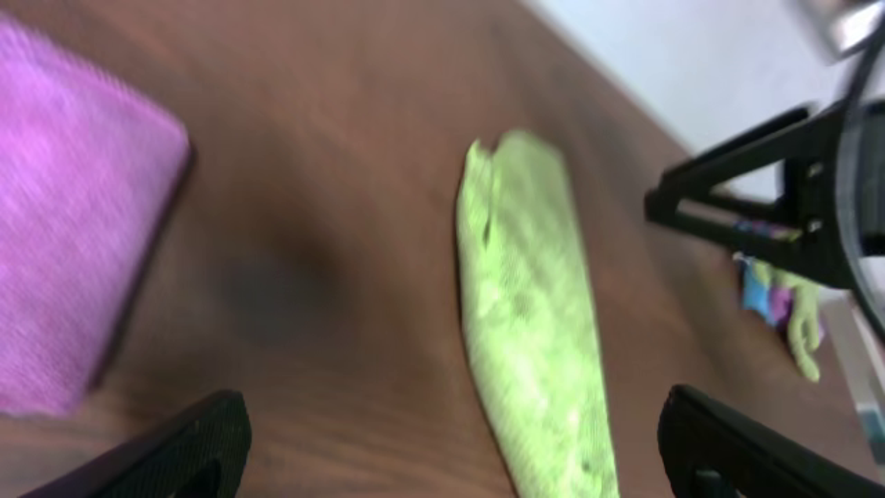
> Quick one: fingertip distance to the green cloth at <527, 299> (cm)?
21.8 cm.
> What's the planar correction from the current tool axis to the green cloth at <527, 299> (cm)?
5.5 cm right and 9.2 cm down.
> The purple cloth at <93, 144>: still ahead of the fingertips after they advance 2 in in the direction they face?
Yes.
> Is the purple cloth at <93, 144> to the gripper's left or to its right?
Left.
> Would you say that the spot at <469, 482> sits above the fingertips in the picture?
No.
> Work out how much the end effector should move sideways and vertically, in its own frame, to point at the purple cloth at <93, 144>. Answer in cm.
12.6 cm left and 3.6 cm up.
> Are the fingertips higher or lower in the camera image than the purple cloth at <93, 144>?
Lower.
